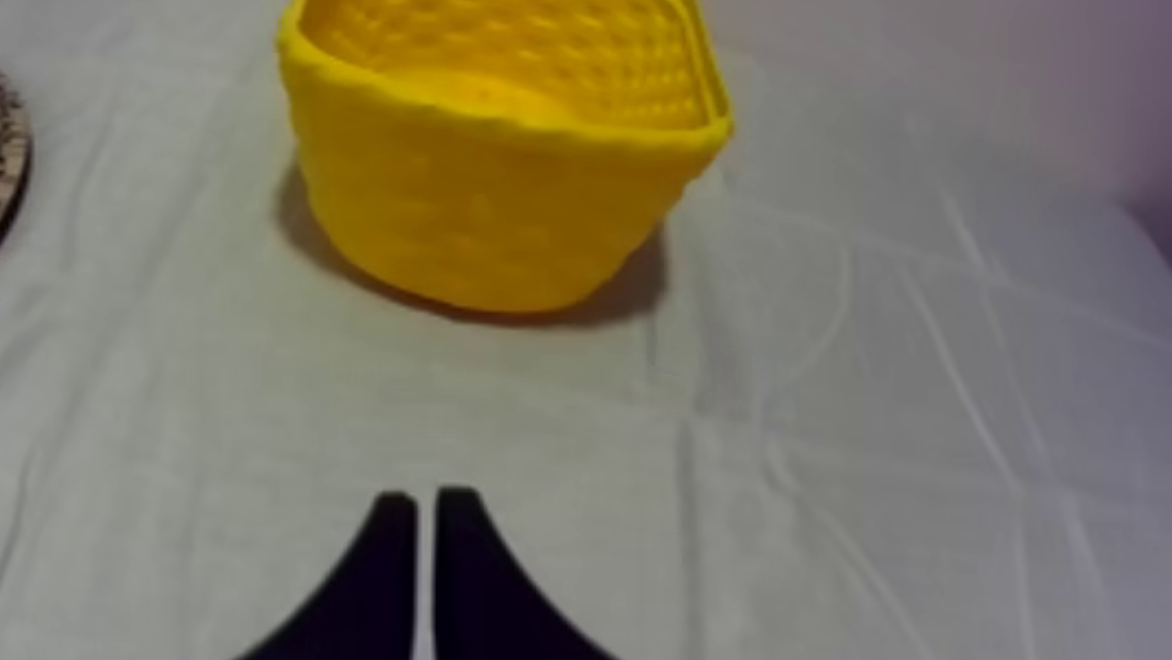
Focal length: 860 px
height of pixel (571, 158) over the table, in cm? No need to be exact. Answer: Approximately 10 cm
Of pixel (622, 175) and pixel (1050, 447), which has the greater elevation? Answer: Pixel (622, 175)
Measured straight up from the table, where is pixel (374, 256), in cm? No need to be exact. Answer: Approximately 2 cm
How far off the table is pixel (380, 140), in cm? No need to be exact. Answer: Approximately 8 cm
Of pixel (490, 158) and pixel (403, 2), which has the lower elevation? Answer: Pixel (403, 2)
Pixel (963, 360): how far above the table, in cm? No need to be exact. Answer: Approximately 0 cm
